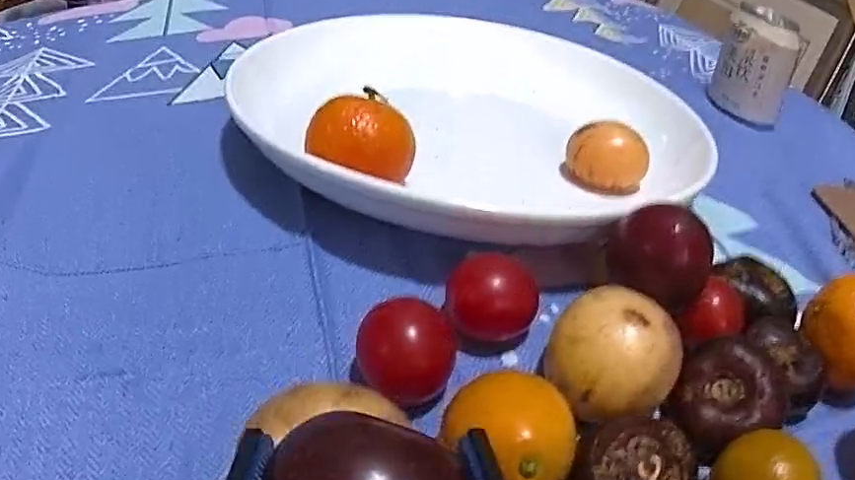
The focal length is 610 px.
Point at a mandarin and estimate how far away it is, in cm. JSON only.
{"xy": [360, 136], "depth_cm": 23.1}
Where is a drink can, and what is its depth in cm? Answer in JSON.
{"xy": [753, 62], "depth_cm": 36.7}
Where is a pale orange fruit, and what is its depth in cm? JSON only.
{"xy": [607, 157], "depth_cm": 26.2}
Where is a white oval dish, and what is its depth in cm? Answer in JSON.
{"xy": [469, 226], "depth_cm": 21.3}
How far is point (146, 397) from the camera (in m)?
0.184
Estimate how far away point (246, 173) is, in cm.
28.5
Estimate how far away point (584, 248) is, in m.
0.252
